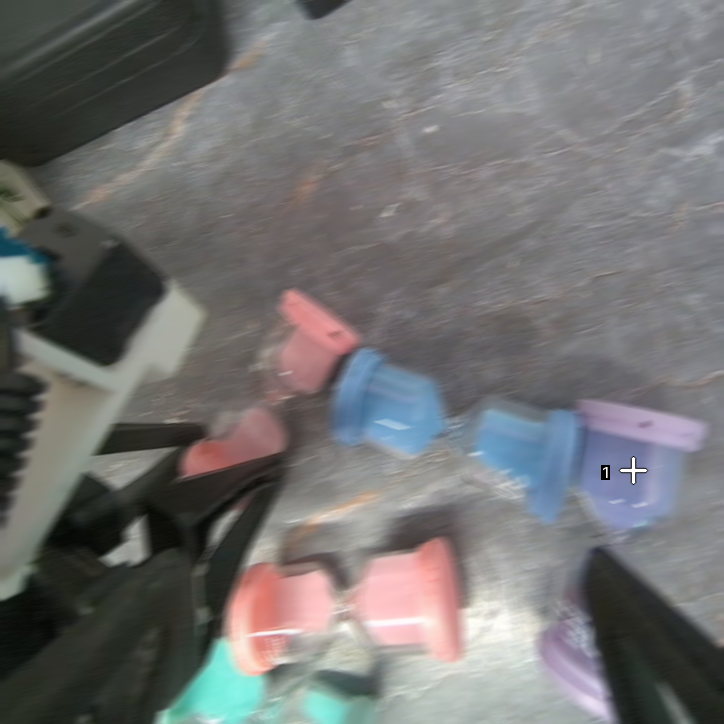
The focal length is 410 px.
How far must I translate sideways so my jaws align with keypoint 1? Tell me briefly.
That's 90 millimeters right.

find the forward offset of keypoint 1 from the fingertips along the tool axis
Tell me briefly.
That'd be 54 millimeters.

